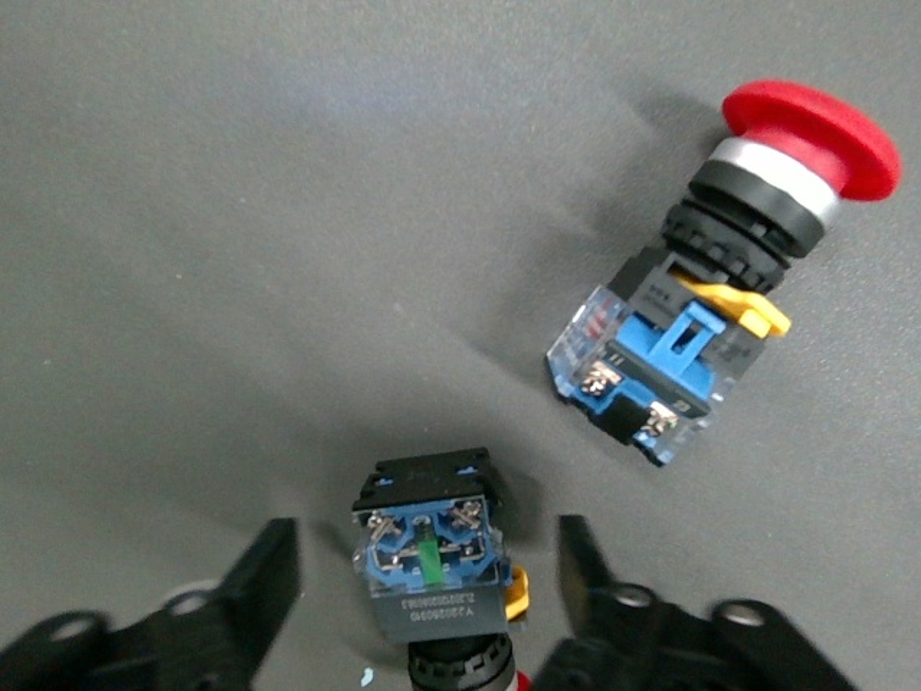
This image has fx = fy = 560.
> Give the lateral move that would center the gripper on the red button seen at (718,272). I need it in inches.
2.5 in to the right.
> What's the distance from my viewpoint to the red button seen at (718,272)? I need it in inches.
4.5 in.
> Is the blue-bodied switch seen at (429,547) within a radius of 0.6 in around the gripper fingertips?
No.
